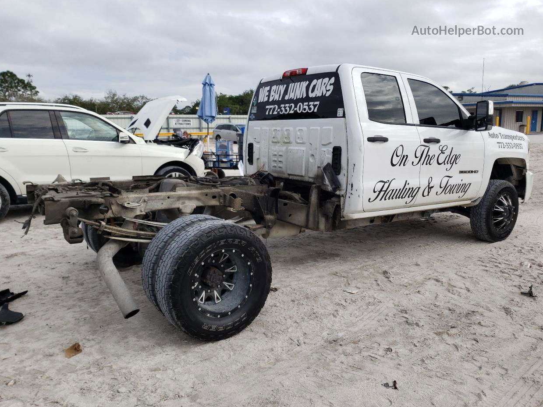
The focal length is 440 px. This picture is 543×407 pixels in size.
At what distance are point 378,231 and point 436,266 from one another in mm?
1662

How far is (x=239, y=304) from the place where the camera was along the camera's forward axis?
3372 millimetres

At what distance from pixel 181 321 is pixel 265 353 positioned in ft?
2.12

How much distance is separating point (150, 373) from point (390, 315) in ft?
6.68

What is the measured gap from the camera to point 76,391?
2.67 meters

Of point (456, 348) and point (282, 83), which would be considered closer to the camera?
point (456, 348)

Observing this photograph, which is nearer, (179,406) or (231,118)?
(179,406)

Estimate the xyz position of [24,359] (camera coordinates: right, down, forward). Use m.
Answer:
(-1.70, 1.07, 3.02)

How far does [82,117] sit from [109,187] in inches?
151

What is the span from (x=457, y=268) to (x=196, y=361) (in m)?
3.27

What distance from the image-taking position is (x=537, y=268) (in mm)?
4947

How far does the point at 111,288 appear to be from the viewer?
10.7ft

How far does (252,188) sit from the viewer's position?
4.70m

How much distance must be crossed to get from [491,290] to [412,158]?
1540mm

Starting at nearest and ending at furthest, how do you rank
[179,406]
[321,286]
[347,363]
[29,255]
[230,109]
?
[179,406] → [347,363] → [321,286] → [29,255] → [230,109]

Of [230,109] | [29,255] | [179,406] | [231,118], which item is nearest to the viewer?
[179,406]

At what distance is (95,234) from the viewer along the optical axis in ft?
14.7

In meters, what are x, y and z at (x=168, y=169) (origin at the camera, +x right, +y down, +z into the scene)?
(-1.91, -0.63, 8.10)

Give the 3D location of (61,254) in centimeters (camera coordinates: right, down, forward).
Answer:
(-256, 63, 537)

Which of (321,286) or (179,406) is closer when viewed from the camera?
(179,406)

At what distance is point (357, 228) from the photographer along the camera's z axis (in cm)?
673

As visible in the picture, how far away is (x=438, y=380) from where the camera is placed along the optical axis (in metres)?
2.82

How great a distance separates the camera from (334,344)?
3289 millimetres
